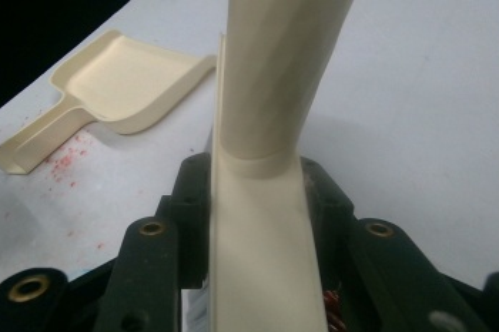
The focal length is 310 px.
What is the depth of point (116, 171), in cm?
22.5
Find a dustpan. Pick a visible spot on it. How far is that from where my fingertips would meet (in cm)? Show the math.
Where the fingertips would meet: pixel (247, 188), depth ≈ 11.2 cm
Dustpan: pixel (124, 81), depth ≈ 29.8 cm
Forward = object depth − fingertip depth = 29.8 − 11.2 = 18.6 cm
Right of the fingertips ≈ -10.4 cm
Down from the fingertips ≈ -9.2 cm
Total distance = √(forward² + right² + down²) = √(18.6² + (-10.4)² + (-9.2)²) = 23.2 cm
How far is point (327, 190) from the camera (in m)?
0.08
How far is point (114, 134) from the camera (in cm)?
25.4
